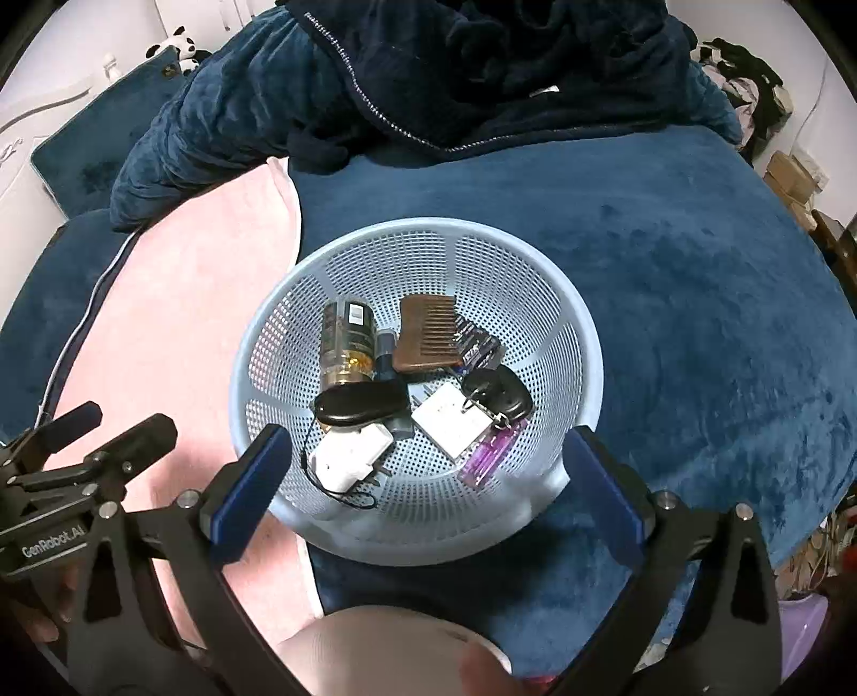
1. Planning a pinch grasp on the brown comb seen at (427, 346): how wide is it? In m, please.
roughly 0.04 m
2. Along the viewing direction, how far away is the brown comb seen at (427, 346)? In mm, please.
Estimated at 232 mm.
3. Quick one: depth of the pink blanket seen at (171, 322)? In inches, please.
Roughly 12 in from the viewpoint.
